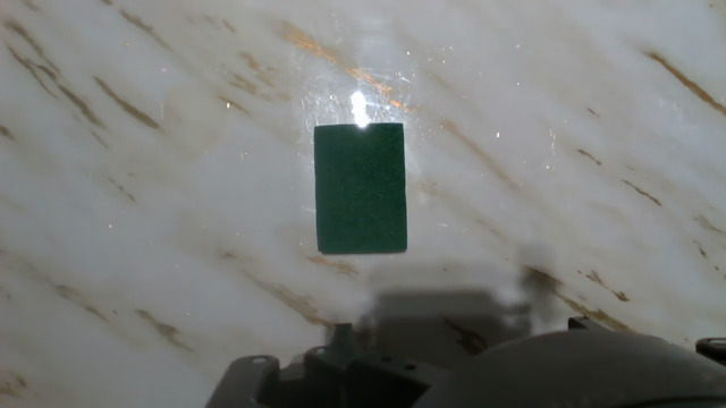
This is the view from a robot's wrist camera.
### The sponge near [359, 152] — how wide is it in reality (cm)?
6.9 cm.

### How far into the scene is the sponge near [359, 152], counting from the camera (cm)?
39.6 cm.

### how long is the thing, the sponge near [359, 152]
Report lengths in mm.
98 mm.

